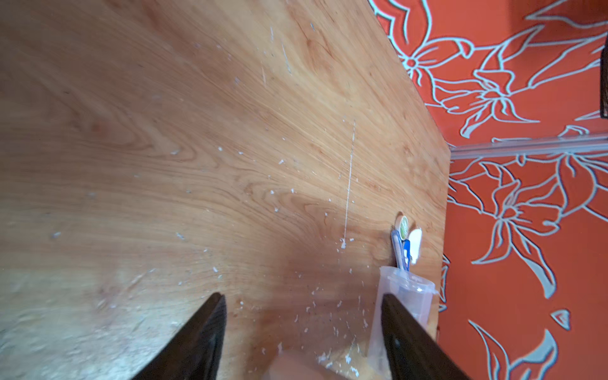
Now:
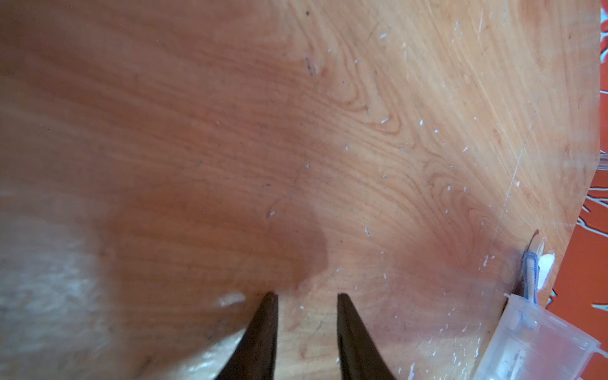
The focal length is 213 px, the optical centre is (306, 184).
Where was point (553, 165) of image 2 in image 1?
[395, 161]
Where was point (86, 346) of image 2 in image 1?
out of view
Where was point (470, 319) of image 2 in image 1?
[343, 294]
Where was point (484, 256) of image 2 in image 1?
[340, 239]
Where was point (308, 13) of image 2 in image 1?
[67, 92]
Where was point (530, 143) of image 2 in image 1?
[359, 149]
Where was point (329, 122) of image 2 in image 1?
[110, 160]
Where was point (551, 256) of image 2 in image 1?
[419, 231]
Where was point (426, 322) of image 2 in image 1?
[284, 303]
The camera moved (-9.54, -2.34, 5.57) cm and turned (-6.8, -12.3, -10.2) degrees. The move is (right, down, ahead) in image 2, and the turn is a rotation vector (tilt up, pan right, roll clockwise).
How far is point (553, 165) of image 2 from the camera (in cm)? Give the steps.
Match in image 1: (395, 161)
Lens distortion: small
Without the rotation = (395, 161) rotated by (6.8, 12.3, 10.2) degrees = (463, 153)
Disparity in x = 463 - 553 = -90 px
Pixels from centre = 463 - 306 = 157 px
Depth = (focal length * move right - pixels from centre * move ahead) / disparity = (213 * (-9.54) - 157 * 5.57) / (-90) = (-2032.02 - 874.49) / (-90) = -2906.51 / (-90) = 32.3 cm
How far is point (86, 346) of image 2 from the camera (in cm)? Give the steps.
Match in image 1: out of view, so can't triangulate
Depth ≈ 6.4 cm
